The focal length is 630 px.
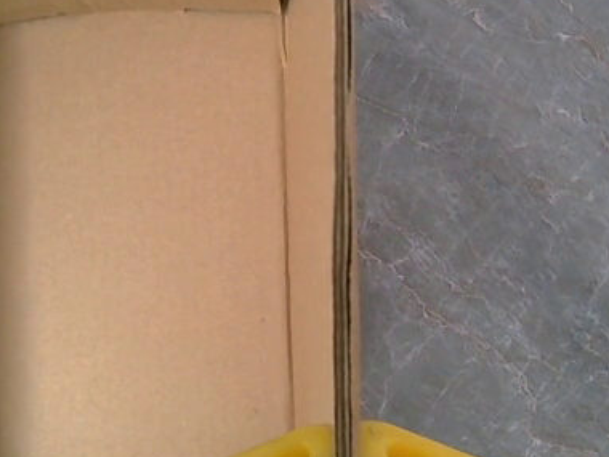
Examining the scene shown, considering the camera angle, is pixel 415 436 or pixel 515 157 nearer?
pixel 415 436

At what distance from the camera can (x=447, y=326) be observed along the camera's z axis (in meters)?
0.31

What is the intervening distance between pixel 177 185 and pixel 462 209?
142mm

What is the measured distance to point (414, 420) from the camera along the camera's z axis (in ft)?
1.03

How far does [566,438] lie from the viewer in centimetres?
30.8

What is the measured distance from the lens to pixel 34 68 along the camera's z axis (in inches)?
12.45

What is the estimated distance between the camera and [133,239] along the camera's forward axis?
313 millimetres

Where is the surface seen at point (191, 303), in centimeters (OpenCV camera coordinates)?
(-5.5, 3.7, 31.2)

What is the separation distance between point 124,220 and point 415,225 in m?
0.14

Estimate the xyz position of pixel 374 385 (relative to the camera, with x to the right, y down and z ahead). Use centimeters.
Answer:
(3.5, 7.9, 31.4)

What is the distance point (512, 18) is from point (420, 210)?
109 mm

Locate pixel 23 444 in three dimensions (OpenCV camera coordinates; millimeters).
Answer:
(-138, 106, 319)

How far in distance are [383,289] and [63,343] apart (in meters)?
0.16

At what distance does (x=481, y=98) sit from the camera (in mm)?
310

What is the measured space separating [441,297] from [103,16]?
21.7cm

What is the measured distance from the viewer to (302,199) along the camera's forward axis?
298 millimetres

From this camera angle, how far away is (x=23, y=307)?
31.8cm

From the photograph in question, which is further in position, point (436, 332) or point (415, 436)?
point (436, 332)

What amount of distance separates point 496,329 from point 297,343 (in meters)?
0.10

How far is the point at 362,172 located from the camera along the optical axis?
0.31m
